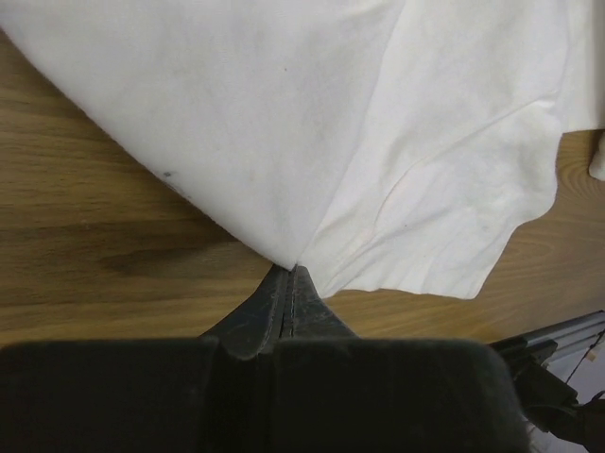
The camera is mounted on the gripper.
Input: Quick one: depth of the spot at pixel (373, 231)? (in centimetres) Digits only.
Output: 19.2
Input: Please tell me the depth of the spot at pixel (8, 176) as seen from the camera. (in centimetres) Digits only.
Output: 10.9
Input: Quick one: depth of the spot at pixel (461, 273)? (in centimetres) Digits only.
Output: 27.3
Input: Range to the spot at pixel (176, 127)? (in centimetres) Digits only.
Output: 12.3
